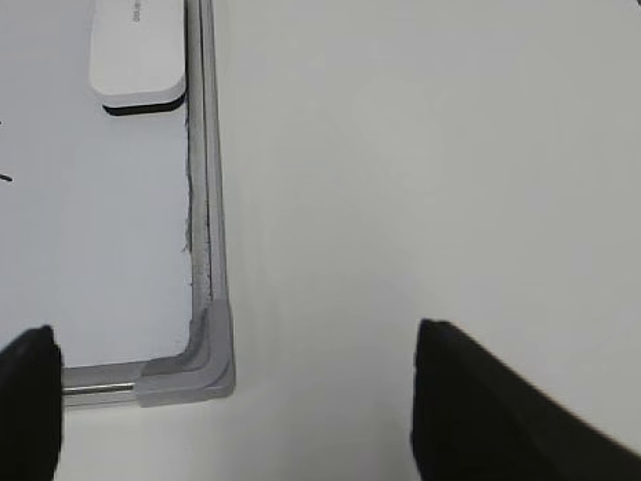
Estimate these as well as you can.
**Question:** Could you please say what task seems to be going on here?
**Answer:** The gripper may be about to pick up the white object to wipe the board, though the photo alone doesn't make this certain.

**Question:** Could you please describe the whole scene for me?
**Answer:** A white board with a grey frame and a rounded grey corner piece lies on a plain, pale surface. A white, rounded object with a dark underside rests on the board near the top of the view. Two dark, blurry shapes, likely the gripper's fingers, reach in from the bottom of the picture.

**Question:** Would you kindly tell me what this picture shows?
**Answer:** It shows the corner of a grey-framed white board on a pale surface, with a white object resting on the board and dark gripper fingers in the foreground.

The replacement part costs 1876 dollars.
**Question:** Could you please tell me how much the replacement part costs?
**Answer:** The replacement part costs 1876 dollars.

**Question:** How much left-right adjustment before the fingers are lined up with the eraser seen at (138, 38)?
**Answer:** Left by 5.5 cm

